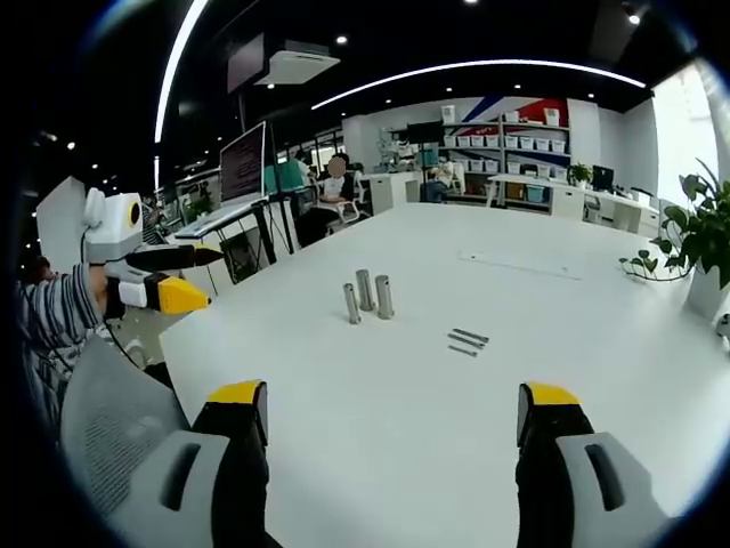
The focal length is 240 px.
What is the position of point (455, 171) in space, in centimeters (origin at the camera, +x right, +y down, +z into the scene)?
(142.3, -202.6, 409.4)

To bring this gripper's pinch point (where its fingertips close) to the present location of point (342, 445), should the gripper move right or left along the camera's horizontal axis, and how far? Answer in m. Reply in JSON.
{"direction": "left", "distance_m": 0.039}

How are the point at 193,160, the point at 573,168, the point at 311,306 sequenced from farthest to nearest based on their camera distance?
the point at 193,160, the point at 573,168, the point at 311,306

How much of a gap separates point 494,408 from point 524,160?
5358 mm

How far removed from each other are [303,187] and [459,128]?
4.695m

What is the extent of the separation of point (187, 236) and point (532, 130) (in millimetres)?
5639

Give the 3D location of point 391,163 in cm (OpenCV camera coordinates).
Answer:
(24.0, -239.4, 462.1)

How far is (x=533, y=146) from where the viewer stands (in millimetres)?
3614

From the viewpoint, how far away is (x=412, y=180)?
3.890m

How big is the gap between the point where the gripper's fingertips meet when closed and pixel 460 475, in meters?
0.122

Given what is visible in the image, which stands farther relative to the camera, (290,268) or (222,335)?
(290,268)

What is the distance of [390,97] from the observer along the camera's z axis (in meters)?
4.796

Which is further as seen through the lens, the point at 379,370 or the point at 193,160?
the point at 193,160

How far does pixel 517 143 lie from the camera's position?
3.793 m

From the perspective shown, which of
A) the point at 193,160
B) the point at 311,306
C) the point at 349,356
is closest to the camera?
the point at 349,356

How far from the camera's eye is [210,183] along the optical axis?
151.58 inches

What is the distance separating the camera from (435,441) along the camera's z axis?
0.593 ft

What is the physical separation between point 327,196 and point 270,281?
7.323ft

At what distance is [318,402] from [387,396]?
75 mm

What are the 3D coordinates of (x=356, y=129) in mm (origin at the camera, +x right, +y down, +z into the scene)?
(-611, -3835, 5334)

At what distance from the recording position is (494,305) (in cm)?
35.6

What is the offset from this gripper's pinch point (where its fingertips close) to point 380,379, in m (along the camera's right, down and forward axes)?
(-0.004, 0.052, 0.133)

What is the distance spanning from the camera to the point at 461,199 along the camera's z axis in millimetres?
4644

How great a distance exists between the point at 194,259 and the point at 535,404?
328 millimetres

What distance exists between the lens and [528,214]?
0.870 metres

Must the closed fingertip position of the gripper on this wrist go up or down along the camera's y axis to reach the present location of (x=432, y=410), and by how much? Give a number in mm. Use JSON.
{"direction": "down", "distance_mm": 70}

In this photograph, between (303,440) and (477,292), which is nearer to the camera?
(303,440)
